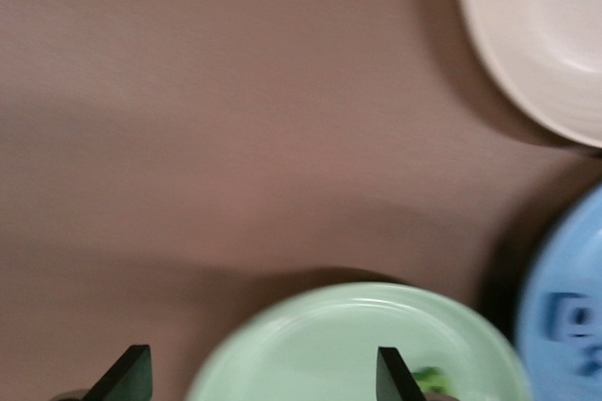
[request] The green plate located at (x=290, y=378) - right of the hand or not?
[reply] Yes.
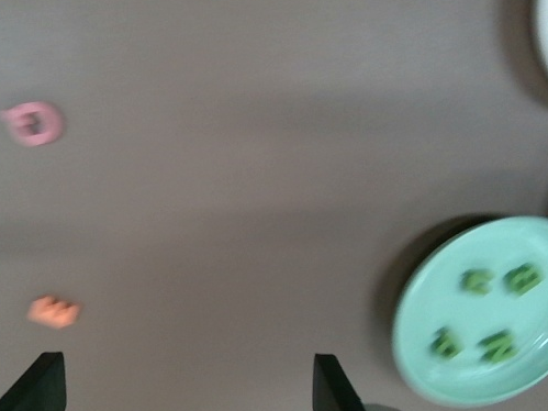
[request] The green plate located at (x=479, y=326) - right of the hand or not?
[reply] Yes.
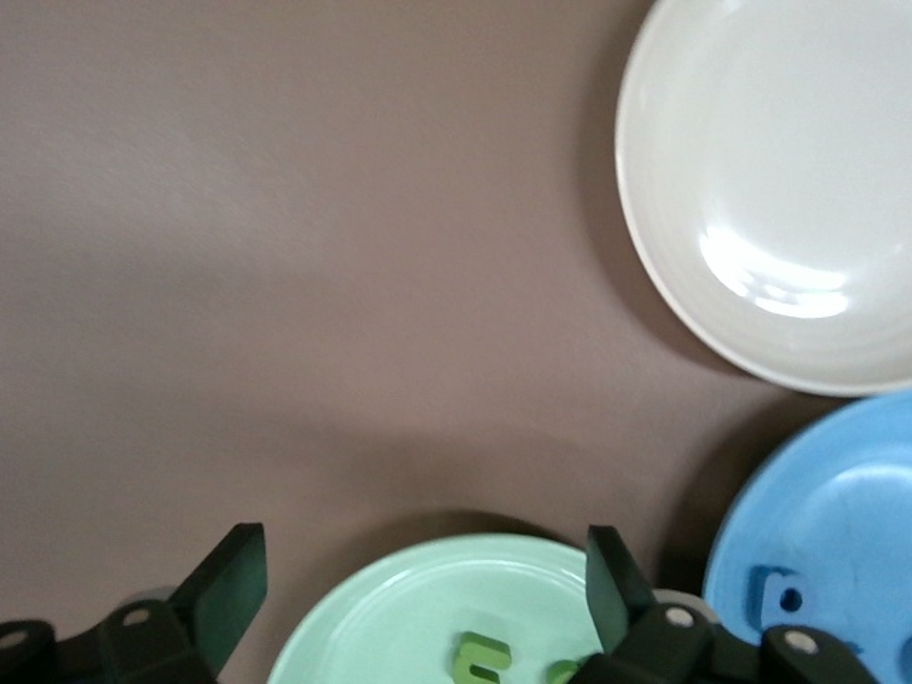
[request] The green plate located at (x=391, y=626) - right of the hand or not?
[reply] No.
